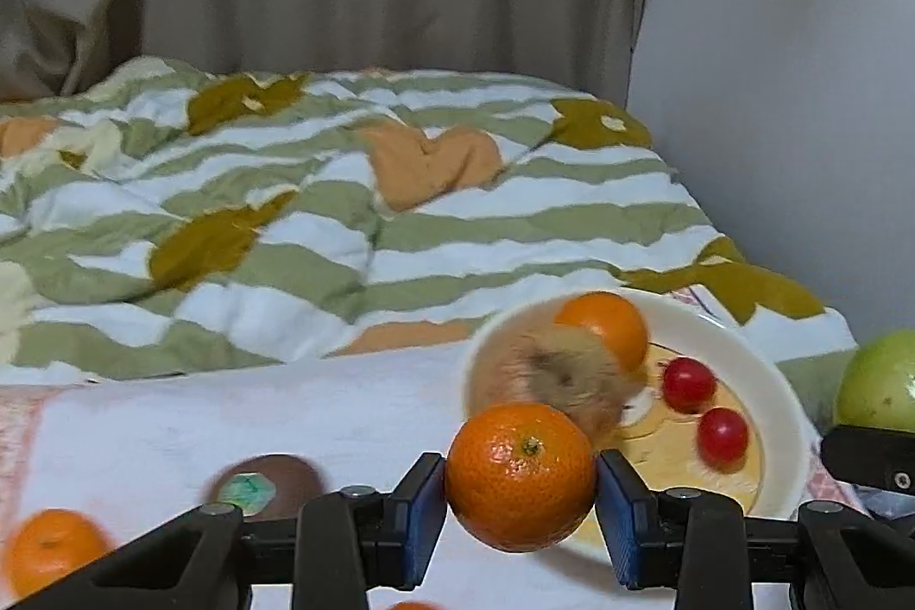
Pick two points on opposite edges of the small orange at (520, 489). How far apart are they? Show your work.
Real size ≈ 3.3 cm
Endpoints: (520, 403), (520, 551)
Size in pixels = 551 - 403 = 148 px
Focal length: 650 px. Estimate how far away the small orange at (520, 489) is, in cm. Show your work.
Depth = focal length × real size / size in pixels = 650 × 3.3 / 148 = 14.5 cm
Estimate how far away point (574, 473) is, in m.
0.136
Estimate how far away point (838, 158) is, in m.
0.837
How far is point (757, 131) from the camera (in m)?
1.005
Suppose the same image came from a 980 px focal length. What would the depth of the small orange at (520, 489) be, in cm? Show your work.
Depth = focal length × real size / size in pixels = 980 × 3.3 / 148 = 21.9 cm
